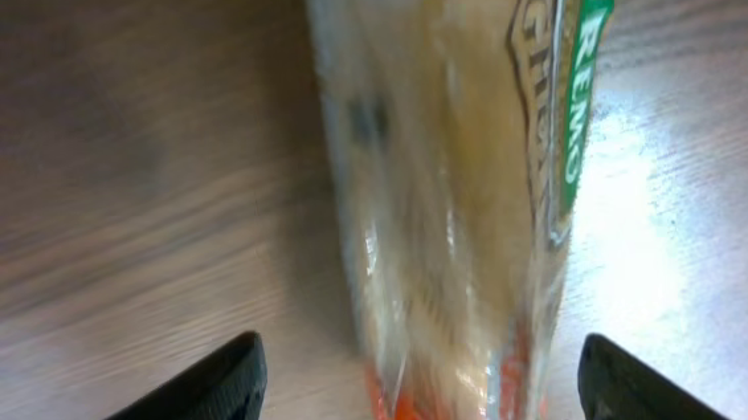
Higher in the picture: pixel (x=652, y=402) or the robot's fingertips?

the robot's fingertips

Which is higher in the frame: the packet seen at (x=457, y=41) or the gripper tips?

the packet seen at (x=457, y=41)

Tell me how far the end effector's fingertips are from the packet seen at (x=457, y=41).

roughly 7.3 cm

